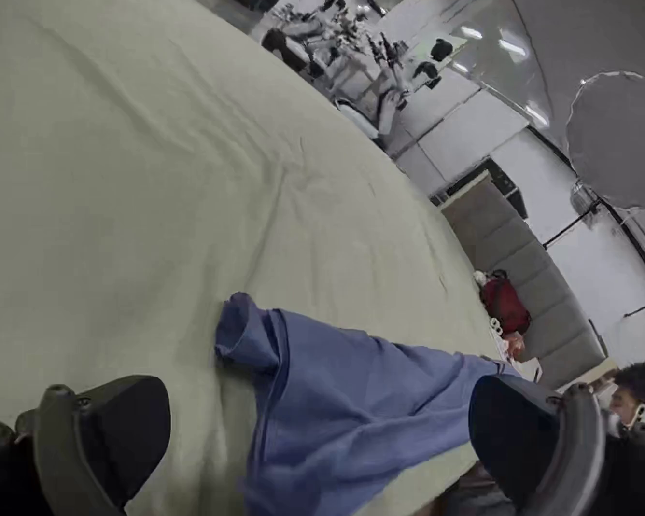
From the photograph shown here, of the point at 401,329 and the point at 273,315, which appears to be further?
the point at 401,329

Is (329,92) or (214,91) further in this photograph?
(329,92)

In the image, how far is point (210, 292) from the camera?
157 millimetres

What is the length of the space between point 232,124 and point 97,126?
0.570 ft

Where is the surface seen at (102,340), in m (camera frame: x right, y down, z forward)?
(-0.100, 0.039, 0.095)

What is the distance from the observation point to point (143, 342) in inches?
4.36

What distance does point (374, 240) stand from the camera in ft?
1.355

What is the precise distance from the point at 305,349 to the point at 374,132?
107.26 inches

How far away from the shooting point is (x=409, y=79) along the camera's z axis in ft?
6.997

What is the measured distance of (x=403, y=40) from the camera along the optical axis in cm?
433.3

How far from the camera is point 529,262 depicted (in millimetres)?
1001

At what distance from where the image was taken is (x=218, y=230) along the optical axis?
190 mm

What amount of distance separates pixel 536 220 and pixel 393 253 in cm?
702.2

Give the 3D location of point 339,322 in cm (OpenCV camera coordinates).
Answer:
(1.4, 5.6, 23.4)

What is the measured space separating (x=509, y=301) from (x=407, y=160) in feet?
9.314

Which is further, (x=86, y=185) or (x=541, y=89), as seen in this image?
(x=541, y=89)

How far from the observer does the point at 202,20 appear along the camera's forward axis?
0.492 meters

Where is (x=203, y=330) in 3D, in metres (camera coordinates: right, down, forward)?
(-0.065, 0.041, 0.140)

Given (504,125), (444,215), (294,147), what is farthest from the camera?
(504,125)

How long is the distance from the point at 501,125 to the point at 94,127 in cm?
342.3

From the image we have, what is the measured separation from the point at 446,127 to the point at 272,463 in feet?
12.293

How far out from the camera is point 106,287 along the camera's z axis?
109 millimetres

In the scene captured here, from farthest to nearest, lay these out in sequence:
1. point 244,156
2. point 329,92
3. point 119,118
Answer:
point 329,92
point 244,156
point 119,118
